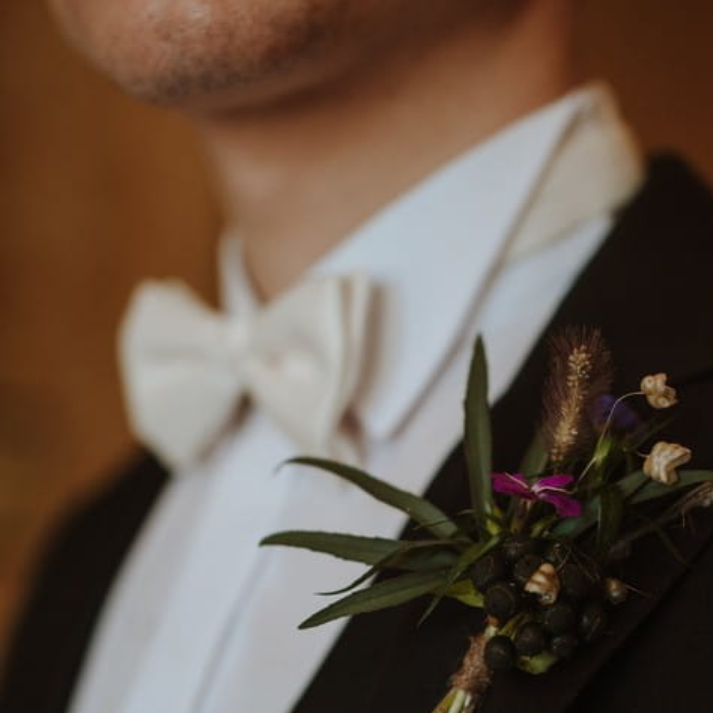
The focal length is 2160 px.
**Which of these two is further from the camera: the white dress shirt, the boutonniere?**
white dress shirt

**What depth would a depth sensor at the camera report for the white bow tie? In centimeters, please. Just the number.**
74.4

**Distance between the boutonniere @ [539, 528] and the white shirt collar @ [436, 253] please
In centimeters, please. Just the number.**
15.8

